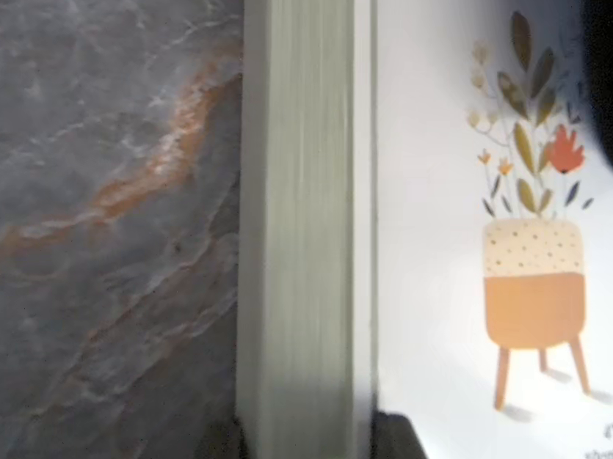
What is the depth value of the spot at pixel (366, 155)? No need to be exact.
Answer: 10cm
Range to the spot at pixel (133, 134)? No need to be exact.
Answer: 9cm
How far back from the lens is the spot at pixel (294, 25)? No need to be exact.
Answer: 9cm
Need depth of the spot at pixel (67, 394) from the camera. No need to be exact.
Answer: 9cm
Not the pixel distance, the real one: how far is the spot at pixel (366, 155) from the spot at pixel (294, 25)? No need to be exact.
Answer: 3cm
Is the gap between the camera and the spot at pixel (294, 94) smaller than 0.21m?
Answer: yes
